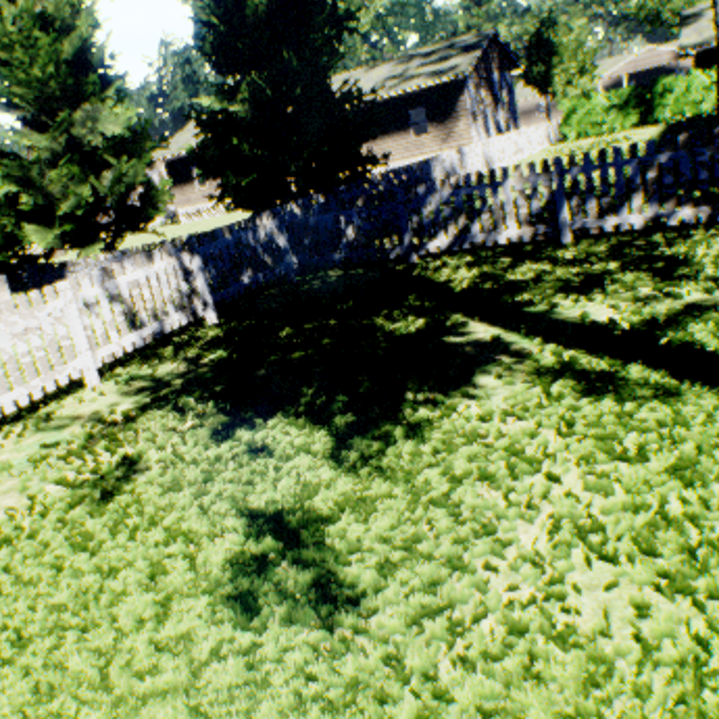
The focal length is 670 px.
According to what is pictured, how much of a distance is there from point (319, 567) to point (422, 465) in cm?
126

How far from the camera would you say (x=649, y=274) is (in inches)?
320

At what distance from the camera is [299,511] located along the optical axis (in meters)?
4.39

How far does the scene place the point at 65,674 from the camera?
325 cm

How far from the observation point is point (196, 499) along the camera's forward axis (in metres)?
4.86

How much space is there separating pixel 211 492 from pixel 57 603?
4.30 feet

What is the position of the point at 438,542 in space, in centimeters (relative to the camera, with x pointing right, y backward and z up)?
(41, -384, -102)

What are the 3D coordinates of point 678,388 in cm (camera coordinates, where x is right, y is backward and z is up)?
(227, -520, -20)

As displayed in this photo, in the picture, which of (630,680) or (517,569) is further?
(517,569)

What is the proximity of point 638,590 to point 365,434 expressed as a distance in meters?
2.43

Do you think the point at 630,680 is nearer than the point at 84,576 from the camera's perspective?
Yes

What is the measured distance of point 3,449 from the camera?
6791mm

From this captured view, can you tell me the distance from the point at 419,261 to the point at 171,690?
32.8ft

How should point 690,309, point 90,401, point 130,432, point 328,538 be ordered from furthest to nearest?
point 90,401 → point 690,309 → point 130,432 → point 328,538

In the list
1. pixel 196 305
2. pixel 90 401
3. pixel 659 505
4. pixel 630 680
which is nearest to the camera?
pixel 630 680

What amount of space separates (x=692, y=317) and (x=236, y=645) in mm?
5197

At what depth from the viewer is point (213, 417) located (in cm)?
632

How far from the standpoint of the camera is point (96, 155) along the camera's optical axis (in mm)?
18252

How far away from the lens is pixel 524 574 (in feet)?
11.4

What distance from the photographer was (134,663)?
3.22m

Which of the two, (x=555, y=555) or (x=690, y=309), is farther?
(x=690, y=309)

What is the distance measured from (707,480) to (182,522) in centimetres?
320

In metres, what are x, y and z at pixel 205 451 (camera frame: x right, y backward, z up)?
(-1.30, -5.42, -0.76)
